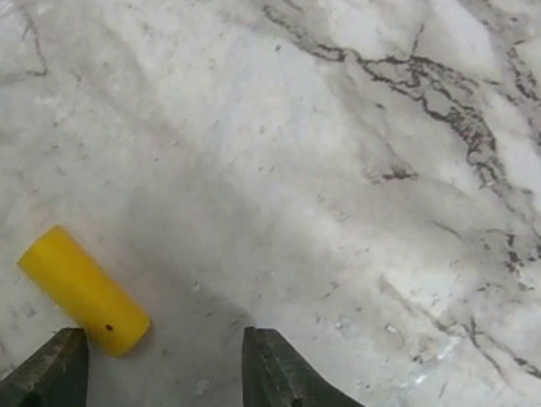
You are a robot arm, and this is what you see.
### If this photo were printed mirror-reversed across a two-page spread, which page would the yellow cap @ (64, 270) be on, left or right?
right

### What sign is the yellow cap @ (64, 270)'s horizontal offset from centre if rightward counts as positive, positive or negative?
negative

